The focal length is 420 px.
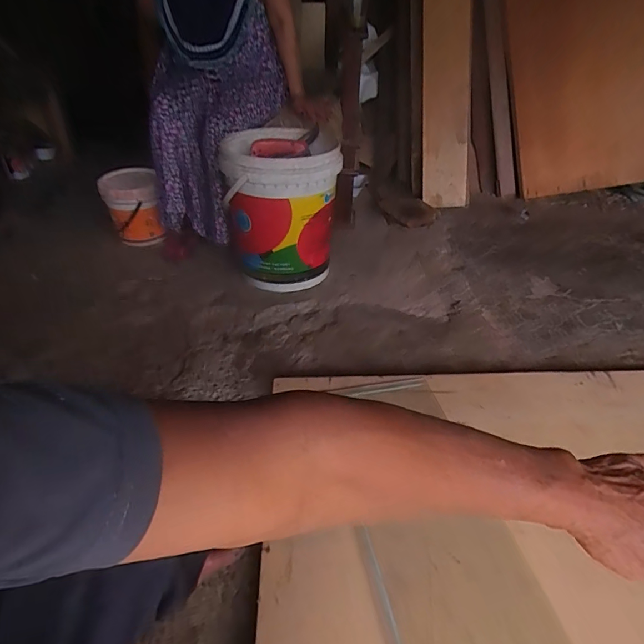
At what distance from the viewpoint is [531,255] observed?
138.2 cm

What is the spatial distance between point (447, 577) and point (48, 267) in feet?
4.330

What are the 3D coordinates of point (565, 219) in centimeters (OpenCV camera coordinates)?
(93.1, -39.1, 161.4)

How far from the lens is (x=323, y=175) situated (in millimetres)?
1015

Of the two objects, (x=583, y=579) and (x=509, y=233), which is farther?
(x=509, y=233)

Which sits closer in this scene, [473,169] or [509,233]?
[509,233]

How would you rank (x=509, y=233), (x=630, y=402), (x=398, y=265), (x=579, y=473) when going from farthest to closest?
(x=509, y=233) > (x=398, y=265) > (x=630, y=402) > (x=579, y=473)

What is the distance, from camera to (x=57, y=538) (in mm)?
160

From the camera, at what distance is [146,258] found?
122.9 centimetres

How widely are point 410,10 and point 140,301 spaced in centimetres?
163.3

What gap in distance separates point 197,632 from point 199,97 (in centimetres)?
117.0

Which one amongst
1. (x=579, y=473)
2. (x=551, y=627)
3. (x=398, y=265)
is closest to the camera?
(x=579, y=473)

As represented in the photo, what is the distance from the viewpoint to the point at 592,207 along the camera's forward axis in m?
1.681

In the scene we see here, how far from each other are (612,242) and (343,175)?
0.961 m

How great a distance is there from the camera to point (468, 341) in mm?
1034

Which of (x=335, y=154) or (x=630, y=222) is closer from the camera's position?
(x=335, y=154)

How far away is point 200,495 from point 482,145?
198.5 cm

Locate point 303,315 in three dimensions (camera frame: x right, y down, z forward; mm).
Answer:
(-48, -18, 1126)

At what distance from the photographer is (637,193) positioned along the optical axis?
1777 mm

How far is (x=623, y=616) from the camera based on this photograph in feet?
1.773

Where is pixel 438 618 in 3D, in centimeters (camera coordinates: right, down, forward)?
(14.4, 36.7, 52.4)

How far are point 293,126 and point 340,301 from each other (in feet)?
1.707

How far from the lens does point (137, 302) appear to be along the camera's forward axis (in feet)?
3.776
